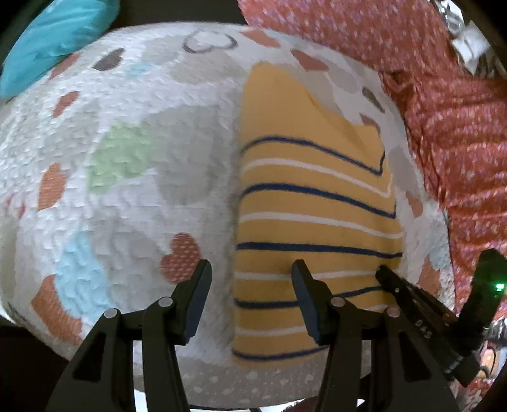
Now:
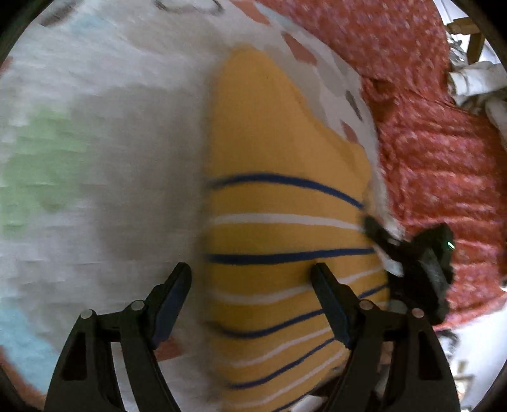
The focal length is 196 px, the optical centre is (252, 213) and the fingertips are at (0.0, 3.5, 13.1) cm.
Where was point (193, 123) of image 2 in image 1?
[225, 125]
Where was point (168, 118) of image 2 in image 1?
[206, 123]
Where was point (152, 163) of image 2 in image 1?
[197, 149]
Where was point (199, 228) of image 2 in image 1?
[233, 188]
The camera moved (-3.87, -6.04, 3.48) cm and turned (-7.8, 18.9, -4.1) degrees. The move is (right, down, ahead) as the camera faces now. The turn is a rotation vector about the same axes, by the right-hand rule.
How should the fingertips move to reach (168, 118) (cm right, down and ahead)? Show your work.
Same point in image 1: (206, 123)
Lens distortion: noticeable, but triangulation still works here
Without the rotation = (206, 123) rotated by (7.8, -18.9, 4.1) degrees = (131, 64)
Shift in y = 64 − 118 = -54 px
Pixels from centre = 64 − 213 = -149 px
Depth = (focal length × move down − pixels from centre × move ahead) / shift = (196 × (-6.04) − (-149) × 3.48) / (-54) = (-1183.84 − (-518.52)) / (-54) = -665.32 / (-54) = 12.3 cm
Right of the camera ≈ -6.2 cm
Down from the camera ≈ -7.1 cm
Offset = (right, down, depth) − fingertips = (-6.2, -7.1, 12.3) − (0.0, 3.5, 13.1) = (-6.2, -10.6, -0.8) cm
Between the fingers? no
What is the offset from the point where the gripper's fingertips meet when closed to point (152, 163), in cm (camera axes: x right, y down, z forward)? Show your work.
Same point in image 1: (197, 149)
Lens distortion: noticeable, but triangulation still works here
Without the rotation = (197, 149) rotated by (7.8, -18.9, 4.1) degrees = (118, 96)
Shift in y = 96 − 163 = -67 px
Pixels from centre = 96 − 213 = -117 px
Depth = (focal length × move down − pixels from centre × move ahead) / shift = (196 × (-6.04) − (-117) × 3.48) / (-67) = (-1183.84 − (-407.16)) / (-67) = -776.68 / (-67) = 11.6 cm
Right of the camera ≈ -6.7 cm
Down from the camera ≈ -3.4 cm
Offset = (right, down, depth) − fingertips = (-6.7, -3.4, 11.6) − (0.0, 3.5, 13.1) = (-6.7, -6.9, -1.5) cm
Between the fingers? no
